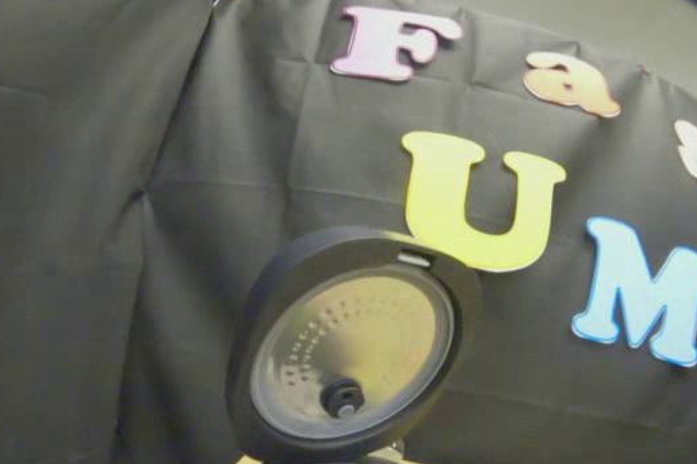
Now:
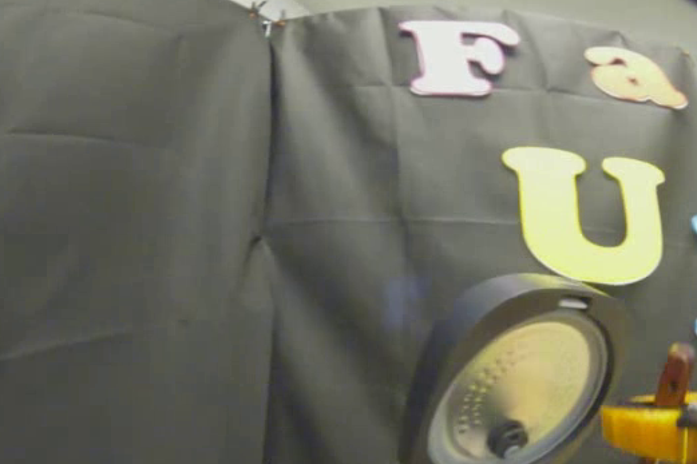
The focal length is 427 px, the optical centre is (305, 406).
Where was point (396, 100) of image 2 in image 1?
[312, 77]
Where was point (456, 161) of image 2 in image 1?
[354, 138]
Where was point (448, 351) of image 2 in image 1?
[271, 289]
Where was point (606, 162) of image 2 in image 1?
[508, 155]
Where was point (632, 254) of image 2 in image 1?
[513, 244]
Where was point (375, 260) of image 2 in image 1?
[250, 224]
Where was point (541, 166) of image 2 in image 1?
[438, 151]
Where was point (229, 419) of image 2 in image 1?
[83, 373]
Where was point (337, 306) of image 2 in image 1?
[206, 268]
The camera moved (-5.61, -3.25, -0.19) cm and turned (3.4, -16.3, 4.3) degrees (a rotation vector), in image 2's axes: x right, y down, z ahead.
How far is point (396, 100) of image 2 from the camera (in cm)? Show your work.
Match in image 1: (312, 77)
Lens distortion: too large to triangulate
Depth by eye: about 73.9 cm
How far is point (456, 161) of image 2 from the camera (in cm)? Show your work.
Match in image 1: (354, 138)
Lens distortion: too large to triangulate
Depth by eye: about 74.8 cm
